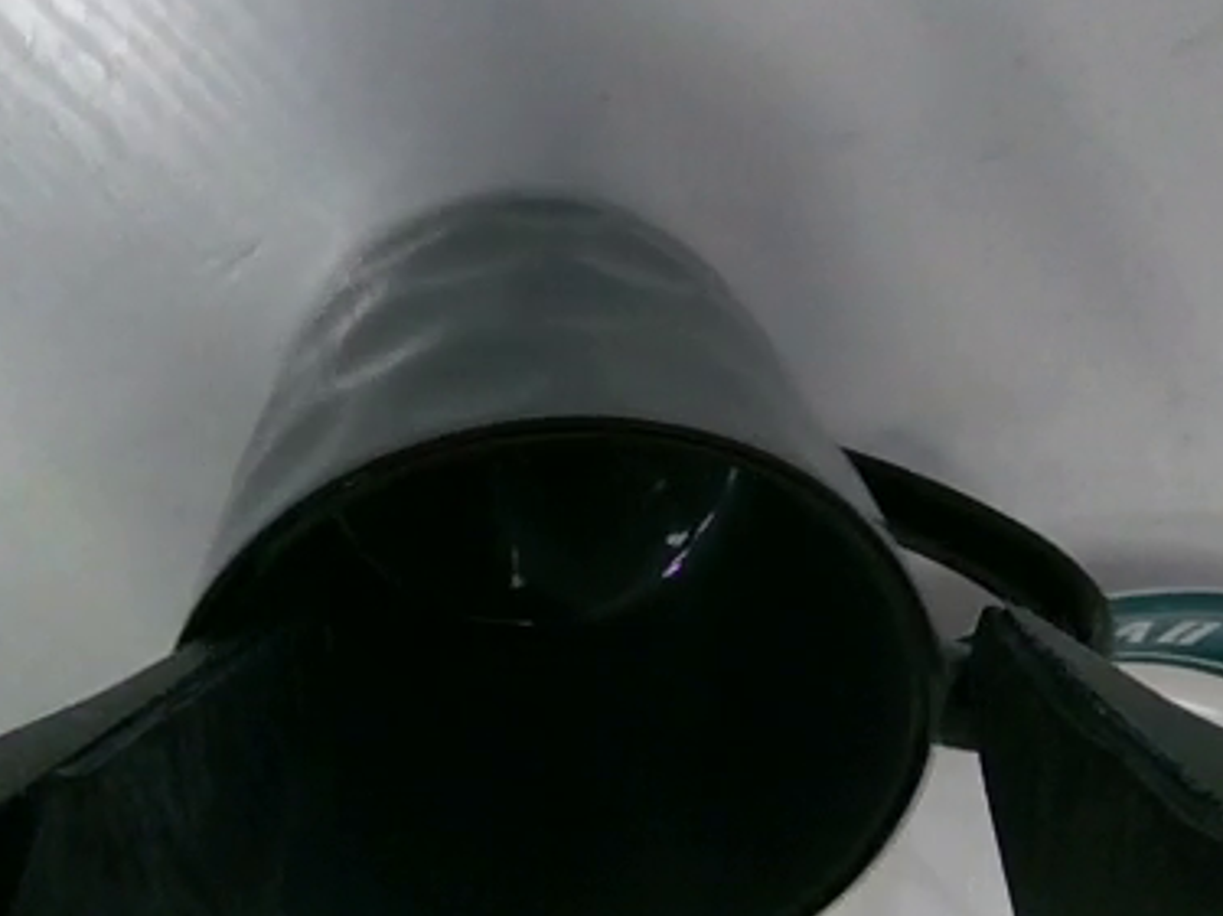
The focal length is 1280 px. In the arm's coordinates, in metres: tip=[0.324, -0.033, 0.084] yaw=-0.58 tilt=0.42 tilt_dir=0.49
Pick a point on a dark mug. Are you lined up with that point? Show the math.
Dark mug: pixel (513, 383)
Where the gripper would land: (567, 348)
Gap right in the image ≈ -0.013 m
Gap up in the image ≈ 0.029 m (measured in the arm's xy plane; from this camera angle, the point appears below the landing spot)
Image right, in the arm's axes = (cos(yaw), sin(yaw)) = (cos(-0.58), sin(-0.58)) = (0.836, -0.548)
Image up, in the arm's axes = (-sin(yaw), cos(yaw)) = (0.548, 0.836)
Move = gap right × image right + gap up × image up = -0.013 × (0.836, -0.548) + 0.029 × (0.548, 0.836) = (0.005, 0.031) m
Goal = tip + move = (0.324, -0.033) + (0.005, 0.031) = (0.329, -0.002) m
Distance to move = √(0.005² + 0.031²) = 0.031 m
Lined up (within 0.02 m)? 0.031 ≥ 0.02, so no
